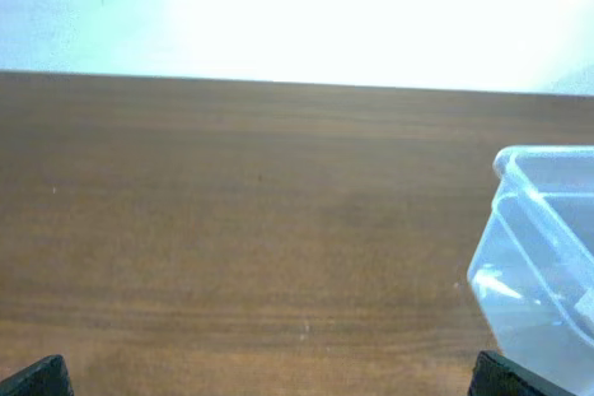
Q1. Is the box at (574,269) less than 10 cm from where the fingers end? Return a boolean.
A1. false

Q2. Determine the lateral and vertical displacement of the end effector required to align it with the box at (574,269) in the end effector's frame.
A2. 13.6 cm right; 2.5 cm down

